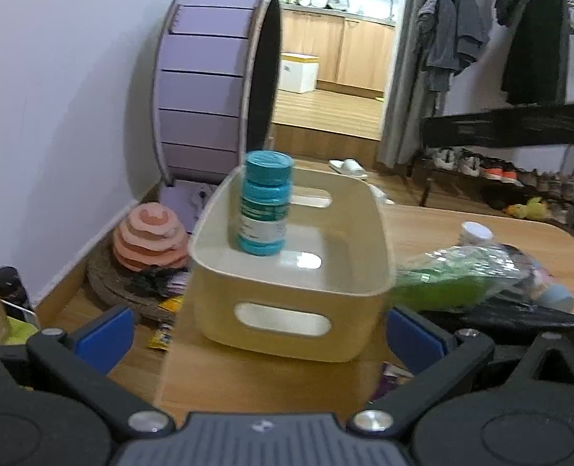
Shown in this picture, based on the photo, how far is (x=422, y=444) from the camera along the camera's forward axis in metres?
0.054

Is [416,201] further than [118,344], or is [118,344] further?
[416,201]

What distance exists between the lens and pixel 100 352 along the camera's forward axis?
0.107 meters

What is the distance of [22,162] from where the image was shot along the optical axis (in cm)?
66.9

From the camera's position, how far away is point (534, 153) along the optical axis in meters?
1.901

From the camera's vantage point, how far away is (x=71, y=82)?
770 millimetres

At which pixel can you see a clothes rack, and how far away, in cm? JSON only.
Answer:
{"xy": [535, 28], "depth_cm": 134.0}

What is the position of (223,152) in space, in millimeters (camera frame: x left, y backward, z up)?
(183, -1089, 234)

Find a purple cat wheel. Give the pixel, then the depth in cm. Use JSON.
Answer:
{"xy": [215, 89], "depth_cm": 98.5}

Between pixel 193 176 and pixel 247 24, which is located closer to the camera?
pixel 247 24

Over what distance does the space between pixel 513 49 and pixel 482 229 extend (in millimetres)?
1870

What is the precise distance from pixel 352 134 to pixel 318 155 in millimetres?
231

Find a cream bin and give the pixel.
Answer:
(292, 280)

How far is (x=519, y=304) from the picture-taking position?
280 mm

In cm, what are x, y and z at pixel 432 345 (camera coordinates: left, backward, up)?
(-4.3, -10.5, -3.3)

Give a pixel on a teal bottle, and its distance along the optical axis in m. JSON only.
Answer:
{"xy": [265, 203], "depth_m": 0.341}

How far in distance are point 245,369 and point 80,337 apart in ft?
0.543

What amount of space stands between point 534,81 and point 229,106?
1434mm

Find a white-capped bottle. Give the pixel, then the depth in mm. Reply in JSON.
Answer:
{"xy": [475, 232], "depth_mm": 345}

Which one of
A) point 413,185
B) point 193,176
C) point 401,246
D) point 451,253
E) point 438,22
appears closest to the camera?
point 451,253

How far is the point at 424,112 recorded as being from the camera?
1818mm

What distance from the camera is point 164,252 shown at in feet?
3.302
